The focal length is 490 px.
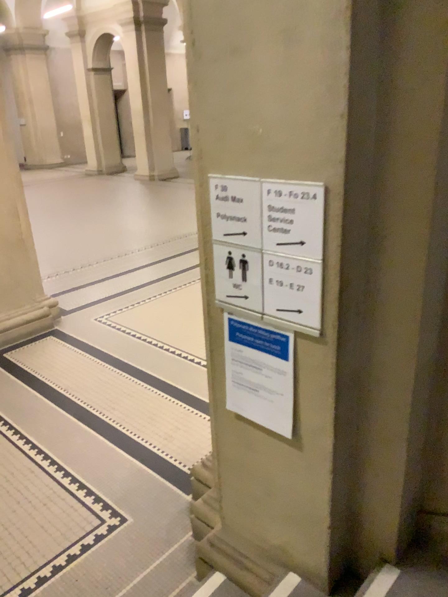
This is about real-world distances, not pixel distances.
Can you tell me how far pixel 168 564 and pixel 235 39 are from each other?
2226 millimetres

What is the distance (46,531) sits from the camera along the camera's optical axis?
8.37 feet

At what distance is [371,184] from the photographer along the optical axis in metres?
1.37

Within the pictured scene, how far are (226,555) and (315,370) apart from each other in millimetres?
1102

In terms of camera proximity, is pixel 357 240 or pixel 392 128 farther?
pixel 357 240

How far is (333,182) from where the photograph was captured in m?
1.30

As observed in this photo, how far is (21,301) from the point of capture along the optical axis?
15.5 ft

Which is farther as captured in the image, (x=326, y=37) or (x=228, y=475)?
(x=228, y=475)

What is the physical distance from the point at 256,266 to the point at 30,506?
2.09 metres

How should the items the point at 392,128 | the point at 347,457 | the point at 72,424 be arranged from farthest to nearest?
1. the point at 72,424
2. the point at 347,457
3. the point at 392,128

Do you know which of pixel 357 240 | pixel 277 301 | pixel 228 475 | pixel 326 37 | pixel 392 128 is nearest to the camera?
pixel 326 37

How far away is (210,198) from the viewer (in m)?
1.61

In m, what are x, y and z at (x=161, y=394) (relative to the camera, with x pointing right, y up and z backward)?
(-0.47, -0.77, -3.72)

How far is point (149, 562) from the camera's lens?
2.35 meters

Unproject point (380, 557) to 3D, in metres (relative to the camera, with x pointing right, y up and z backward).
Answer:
(0.56, -0.95, -1.77)

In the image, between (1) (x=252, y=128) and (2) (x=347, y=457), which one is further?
(2) (x=347, y=457)

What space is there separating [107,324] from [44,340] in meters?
0.61

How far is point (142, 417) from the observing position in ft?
11.3

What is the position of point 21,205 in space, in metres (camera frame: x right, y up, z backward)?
(-1.89, 0.81, -4.60)

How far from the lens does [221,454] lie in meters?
2.01

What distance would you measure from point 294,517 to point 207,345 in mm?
717

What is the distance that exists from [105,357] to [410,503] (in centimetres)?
305

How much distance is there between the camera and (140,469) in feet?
9.73
